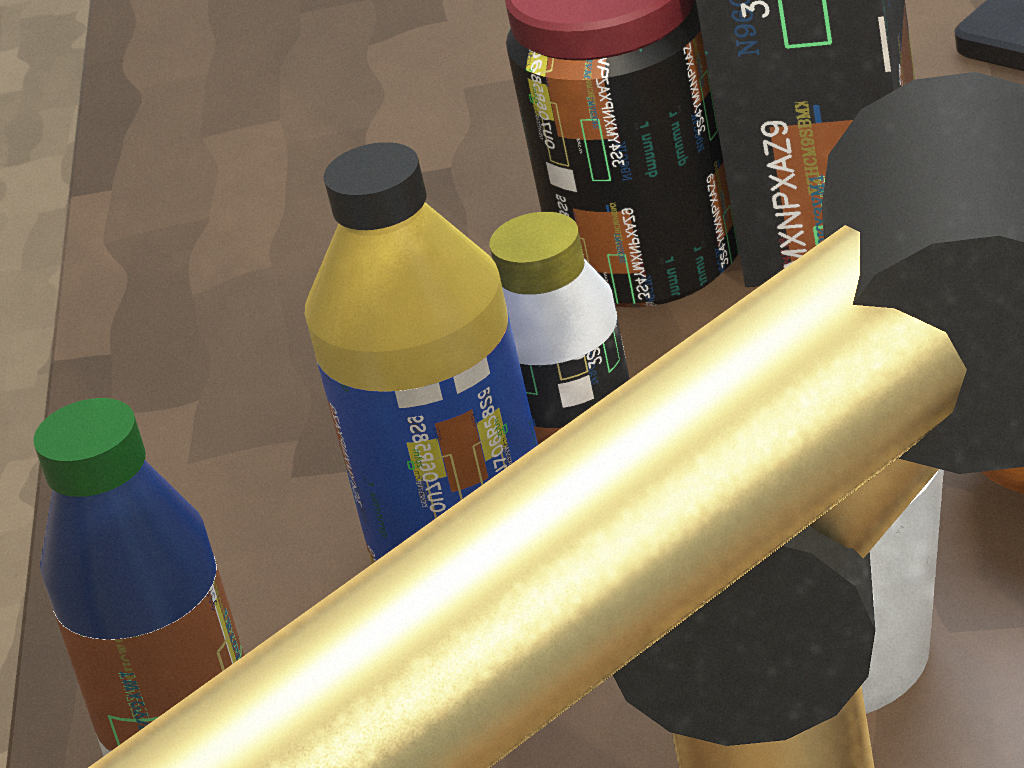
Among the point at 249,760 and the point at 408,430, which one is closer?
the point at 249,760

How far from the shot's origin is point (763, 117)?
1.133 metres

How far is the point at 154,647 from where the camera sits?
0.939m

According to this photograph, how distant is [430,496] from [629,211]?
17.2cm

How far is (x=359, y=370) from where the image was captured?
1.001m

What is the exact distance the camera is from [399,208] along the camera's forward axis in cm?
98.4

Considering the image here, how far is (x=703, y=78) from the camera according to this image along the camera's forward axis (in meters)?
1.139

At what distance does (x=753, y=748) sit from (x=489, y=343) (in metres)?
0.237

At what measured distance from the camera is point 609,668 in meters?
0.690

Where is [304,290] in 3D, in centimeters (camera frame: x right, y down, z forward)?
(-8.0, -3.6, 123.2)

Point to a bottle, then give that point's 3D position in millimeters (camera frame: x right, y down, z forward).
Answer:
[127,572], at (-111, 55, 926)

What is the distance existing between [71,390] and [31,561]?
0.102 metres

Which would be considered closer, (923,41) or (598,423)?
(598,423)

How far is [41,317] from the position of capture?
245.0 cm

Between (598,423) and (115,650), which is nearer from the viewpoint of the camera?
(598,423)

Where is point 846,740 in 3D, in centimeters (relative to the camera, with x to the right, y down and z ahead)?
(8.5, 9.1, 81.7)

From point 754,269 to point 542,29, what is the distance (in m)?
0.126

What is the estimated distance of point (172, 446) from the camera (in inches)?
45.80
